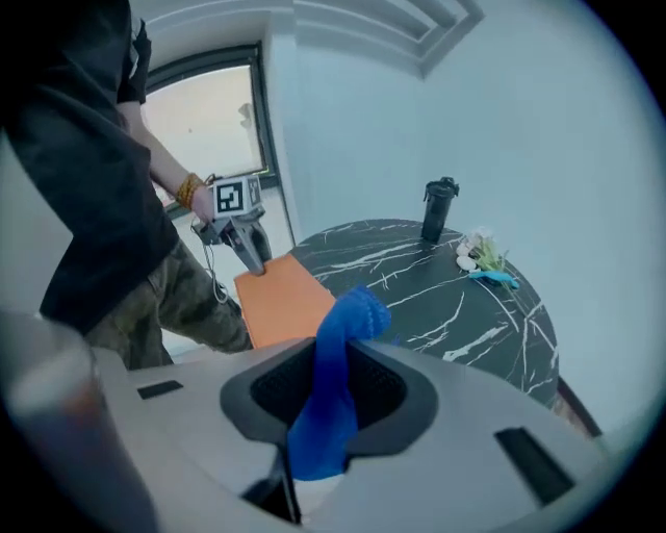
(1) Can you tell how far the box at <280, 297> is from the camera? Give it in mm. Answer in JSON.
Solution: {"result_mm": 263}
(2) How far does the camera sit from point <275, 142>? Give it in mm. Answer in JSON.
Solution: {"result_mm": 730}
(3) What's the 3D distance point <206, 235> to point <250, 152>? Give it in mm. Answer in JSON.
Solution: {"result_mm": 1105}
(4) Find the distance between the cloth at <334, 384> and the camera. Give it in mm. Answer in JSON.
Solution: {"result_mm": 98}
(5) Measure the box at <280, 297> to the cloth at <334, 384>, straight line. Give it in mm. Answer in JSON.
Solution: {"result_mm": 192}
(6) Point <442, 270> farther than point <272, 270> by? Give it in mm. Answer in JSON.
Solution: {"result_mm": 63}
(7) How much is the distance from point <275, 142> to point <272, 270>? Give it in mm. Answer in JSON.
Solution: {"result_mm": 842}
